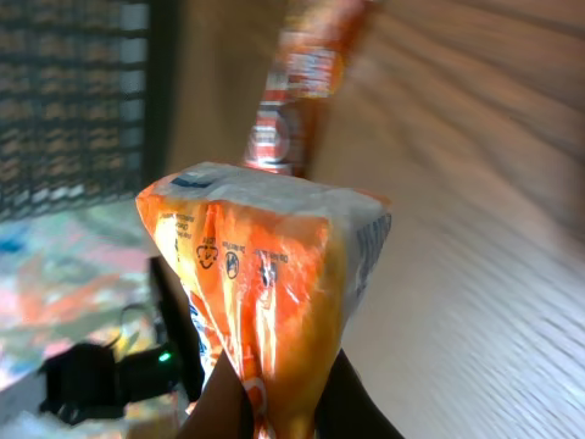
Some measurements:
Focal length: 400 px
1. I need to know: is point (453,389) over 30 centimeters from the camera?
No.
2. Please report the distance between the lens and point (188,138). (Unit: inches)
Close to 18.5 inches.
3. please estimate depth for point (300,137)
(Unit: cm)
It's roughly 23.3 centimeters from the lens.
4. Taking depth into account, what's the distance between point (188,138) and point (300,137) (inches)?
The distance is about 10.8 inches.
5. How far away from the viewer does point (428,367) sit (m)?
About 0.182 meters.
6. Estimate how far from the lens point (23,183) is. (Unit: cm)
Estimated at 45.1 centimeters.
